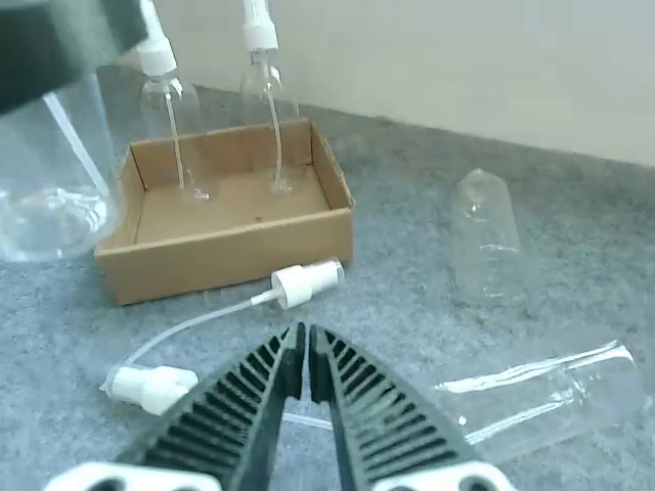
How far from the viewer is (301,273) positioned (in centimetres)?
27.1

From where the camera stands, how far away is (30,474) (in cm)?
20.6

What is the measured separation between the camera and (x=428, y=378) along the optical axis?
234mm

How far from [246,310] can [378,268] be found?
3.49 inches

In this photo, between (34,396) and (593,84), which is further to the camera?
(593,84)

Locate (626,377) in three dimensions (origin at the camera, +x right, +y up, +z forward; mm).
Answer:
(142, -65, 228)

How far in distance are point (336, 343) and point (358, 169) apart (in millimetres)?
302

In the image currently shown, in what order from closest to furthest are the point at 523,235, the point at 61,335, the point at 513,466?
1. the point at 513,466
2. the point at 61,335
3. the point at 523,235

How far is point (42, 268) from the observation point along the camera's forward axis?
0.320m

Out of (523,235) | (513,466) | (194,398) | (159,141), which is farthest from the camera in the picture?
(159,141)

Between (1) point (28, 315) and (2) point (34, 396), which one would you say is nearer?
(2) point (34, 396)

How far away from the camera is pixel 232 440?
0.086 metres

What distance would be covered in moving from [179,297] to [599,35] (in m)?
0.358

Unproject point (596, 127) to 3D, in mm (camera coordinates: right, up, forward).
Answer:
(214, 99, 386)

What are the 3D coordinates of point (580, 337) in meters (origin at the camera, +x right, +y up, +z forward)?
(0.130, -0.049, 0.250)

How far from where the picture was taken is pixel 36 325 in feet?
0.911

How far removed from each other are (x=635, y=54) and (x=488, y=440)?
0.309 metres

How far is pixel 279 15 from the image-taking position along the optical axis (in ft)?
1.578

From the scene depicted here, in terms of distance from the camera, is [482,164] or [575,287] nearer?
[575,287]

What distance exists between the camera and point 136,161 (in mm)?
376

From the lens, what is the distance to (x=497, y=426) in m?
0.213

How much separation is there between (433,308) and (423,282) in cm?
2.2

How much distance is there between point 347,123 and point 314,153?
0.103m
